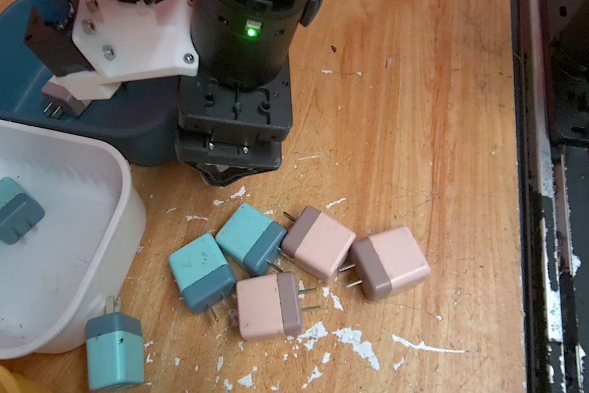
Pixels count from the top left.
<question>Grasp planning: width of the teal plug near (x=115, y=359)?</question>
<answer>1.5 in</answer>
